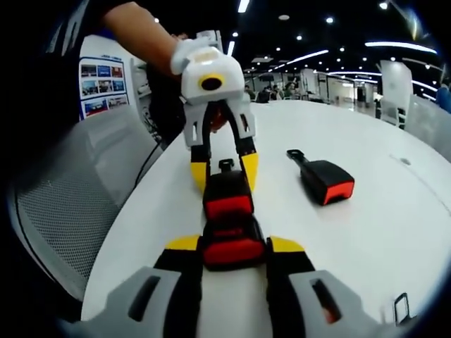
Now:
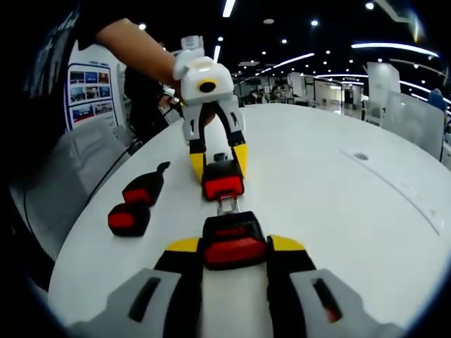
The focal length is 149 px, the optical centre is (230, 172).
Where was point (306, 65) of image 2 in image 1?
[320, 62]
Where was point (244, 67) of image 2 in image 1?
[258, 63]
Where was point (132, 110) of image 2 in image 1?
[152, 104]
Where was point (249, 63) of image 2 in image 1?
[263, 59]
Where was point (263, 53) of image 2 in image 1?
[278, 49]
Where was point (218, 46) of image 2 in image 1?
[232, 42]
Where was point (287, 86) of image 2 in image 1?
[301, 83]
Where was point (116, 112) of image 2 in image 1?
[131, 106]
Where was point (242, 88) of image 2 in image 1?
[256, 84]
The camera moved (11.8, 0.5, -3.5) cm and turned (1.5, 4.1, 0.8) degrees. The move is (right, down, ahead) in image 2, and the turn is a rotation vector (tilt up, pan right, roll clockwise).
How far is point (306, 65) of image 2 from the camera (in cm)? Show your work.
Same point in image 1: (320, 62)
Lens distortion: too large to triangulate
Depth ≈ 428.3 cm
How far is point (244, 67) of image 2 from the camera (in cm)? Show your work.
Same point in image 1: (258, 63)
Lens distortion: too large to triangulate
Depth ≈ 514.1 cm
